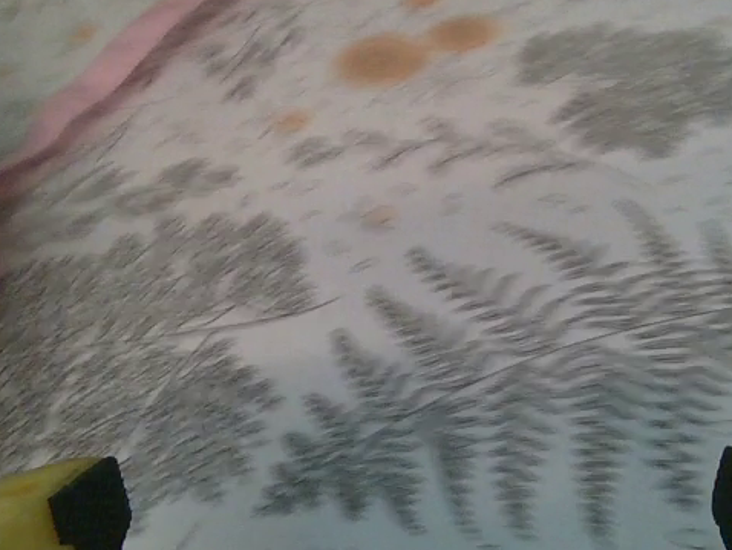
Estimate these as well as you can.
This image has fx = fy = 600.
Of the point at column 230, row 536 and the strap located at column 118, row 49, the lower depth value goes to the point at column 230, row 536.
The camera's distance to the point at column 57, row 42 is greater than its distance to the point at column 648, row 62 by 2.5 inches.
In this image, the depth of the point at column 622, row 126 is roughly 8.5 inches.
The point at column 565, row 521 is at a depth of 5.4 inches.
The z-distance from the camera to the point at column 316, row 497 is 5.9 inches.
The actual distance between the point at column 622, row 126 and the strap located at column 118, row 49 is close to 8.7 inches.
